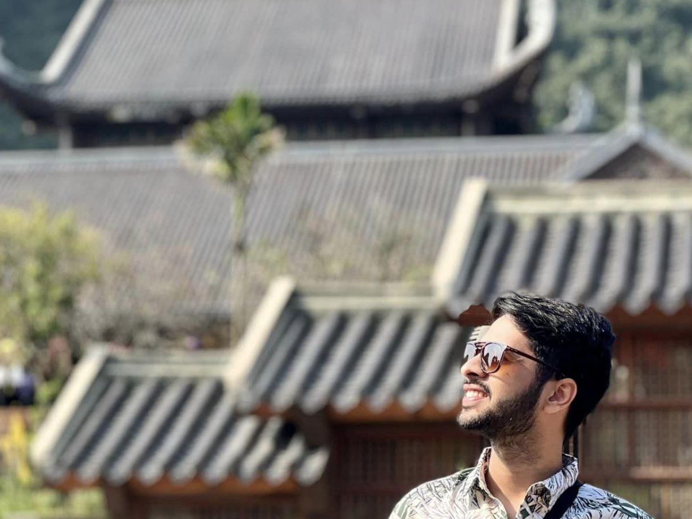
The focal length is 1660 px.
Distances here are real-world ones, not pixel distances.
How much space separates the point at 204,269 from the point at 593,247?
16.5 m

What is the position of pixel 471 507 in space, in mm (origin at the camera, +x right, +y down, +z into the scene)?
(243, 479, 3211)

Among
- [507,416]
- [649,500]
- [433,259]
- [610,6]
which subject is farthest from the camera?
[610,6]

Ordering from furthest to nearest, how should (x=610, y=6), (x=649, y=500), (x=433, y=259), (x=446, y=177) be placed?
(x=610, y=6)
(x=446, y=177)
(x=433, y=259)
(x=649, y=500)

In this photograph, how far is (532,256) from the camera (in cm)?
1190

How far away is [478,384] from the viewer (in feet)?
10.5

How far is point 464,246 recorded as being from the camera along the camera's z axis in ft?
38.6

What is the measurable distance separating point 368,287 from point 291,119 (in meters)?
23.4

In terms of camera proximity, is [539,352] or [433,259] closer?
[539,352]

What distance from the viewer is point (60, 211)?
3018 centimetres

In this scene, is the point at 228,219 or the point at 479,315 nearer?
the point at 479,315

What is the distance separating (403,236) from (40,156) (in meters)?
11.3

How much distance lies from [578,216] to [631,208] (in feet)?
1.27

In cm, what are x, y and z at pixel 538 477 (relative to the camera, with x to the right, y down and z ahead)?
(37, 42, 323)

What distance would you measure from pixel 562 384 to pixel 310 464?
886cm

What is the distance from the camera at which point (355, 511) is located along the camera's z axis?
12.2 m

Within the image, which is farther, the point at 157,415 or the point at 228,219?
the point at 228,219

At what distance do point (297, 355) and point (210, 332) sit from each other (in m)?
13.8

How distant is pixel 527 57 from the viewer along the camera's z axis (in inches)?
1296

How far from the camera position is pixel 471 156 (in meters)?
32.2

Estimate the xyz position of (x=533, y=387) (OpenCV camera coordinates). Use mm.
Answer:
(360, 247, 3199)

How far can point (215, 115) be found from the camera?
34905 mm

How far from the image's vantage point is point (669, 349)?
38.2 feet
